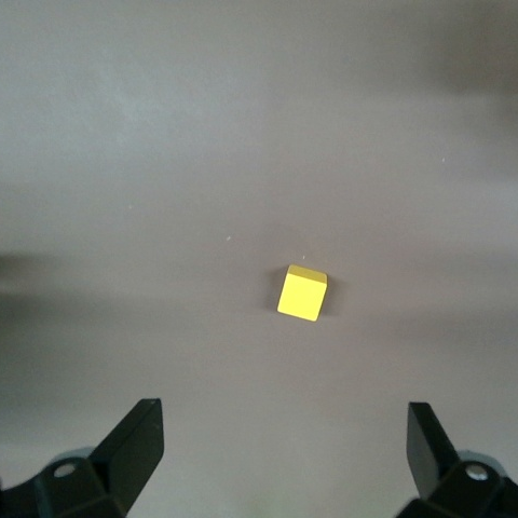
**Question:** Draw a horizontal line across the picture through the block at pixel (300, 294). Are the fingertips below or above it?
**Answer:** Below

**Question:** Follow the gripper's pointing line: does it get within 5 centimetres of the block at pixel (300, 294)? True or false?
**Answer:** True

